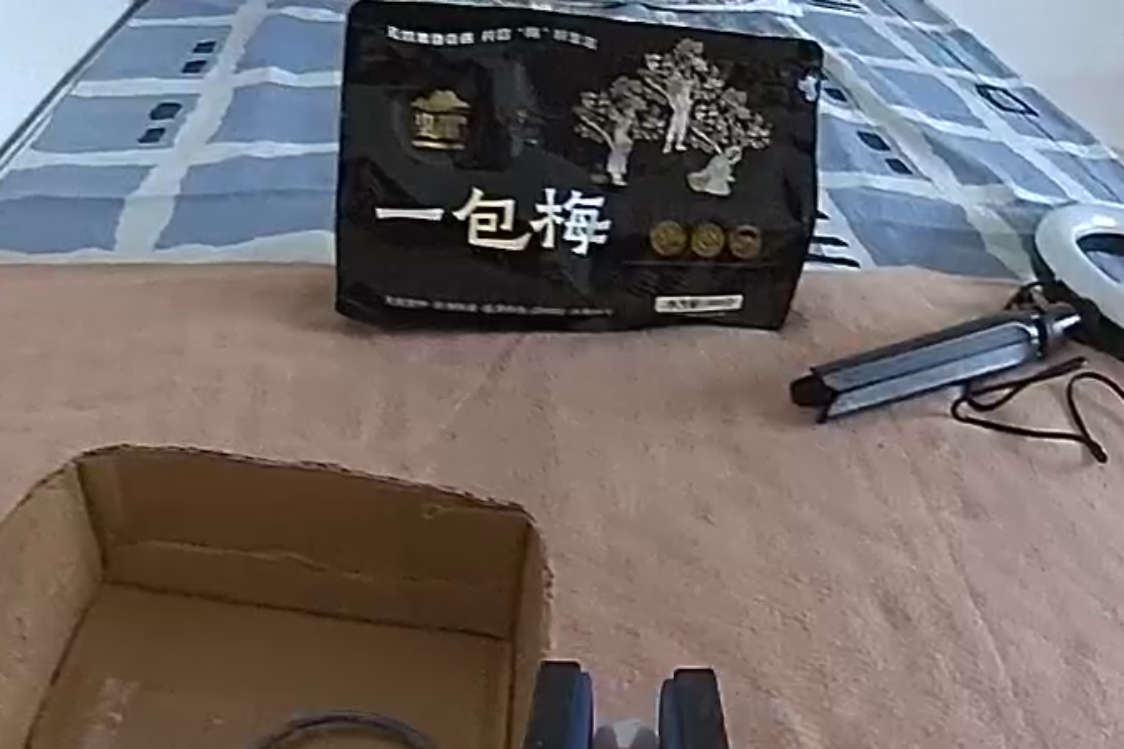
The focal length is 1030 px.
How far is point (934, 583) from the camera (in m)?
0.408
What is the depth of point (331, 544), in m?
0.333
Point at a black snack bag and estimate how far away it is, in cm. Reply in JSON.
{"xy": [544, 169], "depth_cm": 47.4}
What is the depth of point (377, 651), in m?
0.339
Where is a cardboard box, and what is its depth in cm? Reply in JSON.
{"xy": [155, 614], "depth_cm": 33.2}
